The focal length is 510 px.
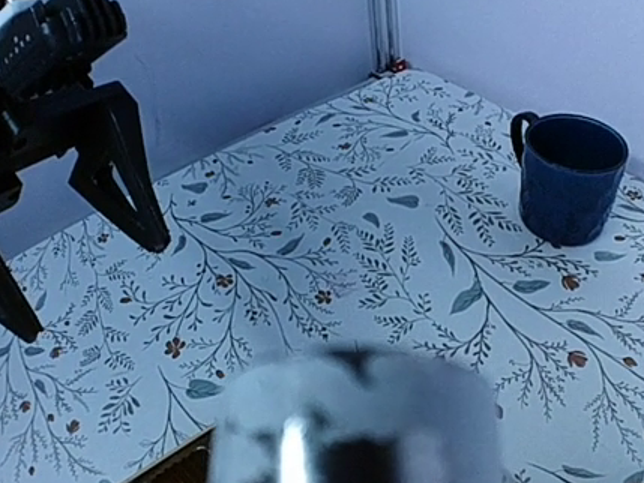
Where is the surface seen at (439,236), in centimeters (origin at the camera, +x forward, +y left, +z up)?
(44.1, -10.3, 0.4)

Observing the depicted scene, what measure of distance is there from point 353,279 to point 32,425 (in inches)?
11.50

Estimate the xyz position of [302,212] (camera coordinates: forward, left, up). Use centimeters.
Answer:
(49.0, 1.9, 2.8)

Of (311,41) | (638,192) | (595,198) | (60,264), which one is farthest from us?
(311,41)

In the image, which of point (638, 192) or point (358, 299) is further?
point (638, 192)

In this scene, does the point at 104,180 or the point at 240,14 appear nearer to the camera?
the point at 104,180

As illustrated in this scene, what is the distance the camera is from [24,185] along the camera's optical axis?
20.69 inches

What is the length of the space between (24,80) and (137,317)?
0.981ft

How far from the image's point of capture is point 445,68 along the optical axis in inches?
25.90

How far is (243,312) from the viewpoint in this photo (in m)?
0.409

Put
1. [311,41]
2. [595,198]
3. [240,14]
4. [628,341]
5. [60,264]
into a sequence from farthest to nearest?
[311,41] → [240,14] → [60,264] → [595,198] → [628,341]

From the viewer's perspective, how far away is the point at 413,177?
19.89 inches

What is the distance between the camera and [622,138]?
1.216 ft

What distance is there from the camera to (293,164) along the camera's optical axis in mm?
549

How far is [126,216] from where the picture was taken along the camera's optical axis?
0.830ft

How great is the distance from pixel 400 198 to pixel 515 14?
0.263 m

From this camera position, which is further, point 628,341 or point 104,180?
point 628,341

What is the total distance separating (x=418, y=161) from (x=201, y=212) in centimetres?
23.0

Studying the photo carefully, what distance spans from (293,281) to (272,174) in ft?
0.513

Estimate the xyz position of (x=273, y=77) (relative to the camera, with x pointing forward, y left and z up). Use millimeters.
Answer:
(658, 65, 219)

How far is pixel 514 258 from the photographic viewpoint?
0.409 meters

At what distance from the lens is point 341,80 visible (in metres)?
0.728

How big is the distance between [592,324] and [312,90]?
1.653 feet
